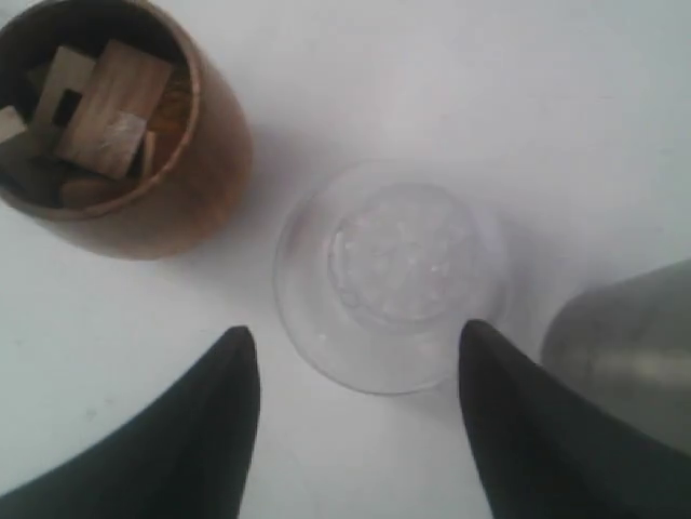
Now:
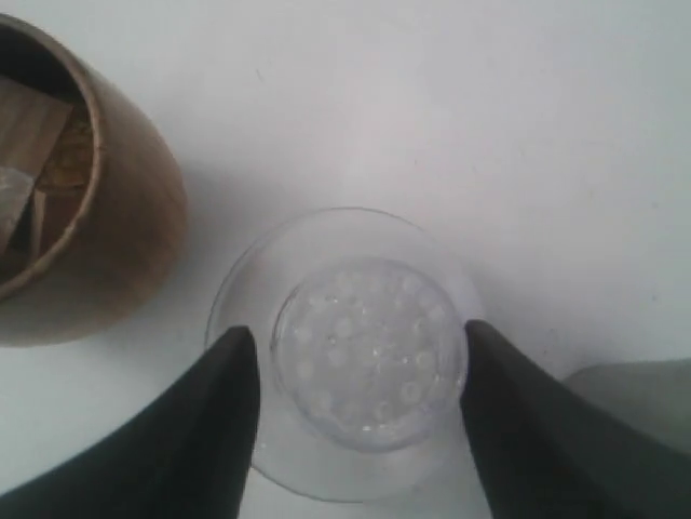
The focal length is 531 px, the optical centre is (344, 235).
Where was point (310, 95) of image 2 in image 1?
[355, 61]
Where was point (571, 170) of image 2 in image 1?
[584, 121]
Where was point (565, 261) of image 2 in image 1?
[576, 199]
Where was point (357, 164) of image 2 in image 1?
[396, 119]
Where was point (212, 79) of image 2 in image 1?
[273, 50]
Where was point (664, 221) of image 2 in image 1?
[668, 164]
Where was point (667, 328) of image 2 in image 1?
[668, 257]
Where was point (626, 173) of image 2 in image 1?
[635, 123]
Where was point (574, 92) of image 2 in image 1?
[589, 52]
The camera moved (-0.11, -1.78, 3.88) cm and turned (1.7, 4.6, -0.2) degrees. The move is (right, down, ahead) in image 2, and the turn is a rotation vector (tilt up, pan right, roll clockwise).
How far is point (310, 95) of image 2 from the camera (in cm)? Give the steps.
In image 1: (355, 61)
Lens distortion: small
With the camera's turn undone = (355, 61) rotated by (-1.7, -4.6, 0.2) degrees = (313, 78)
Parallax in y = 78 - 95 = -17 px
Pixels from centre = 78 - 235 = -157 px
Depth = (focal length × move down - pixels from centre × move ahead) / parallax = (531 × (-1.78) - (-157) × 3.88) / (-17) = (-945.18 - (-609.16)) / (-17) = -336.02 / (-17) = 19.8 cm
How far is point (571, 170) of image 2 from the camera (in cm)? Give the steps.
In image 1: (584, 121)
Lens distortion: small
With the camera's turn undone = (584, 121) rotated by (-1.7, -4.6, 0.2) degrees = (533, 141)
Parallax in x = 533 - 571 = -38 px
Pixels from centre = 533 - 344 = 189 px
Depth = (focal length × move right - pixels from centre × move ahead) / parallax = (531 × (-0.11) - 189 × 3.88) / (-38) = (-58.41 - 733.32) / (-38) = -791.73 / (-38) = 20.8 cm
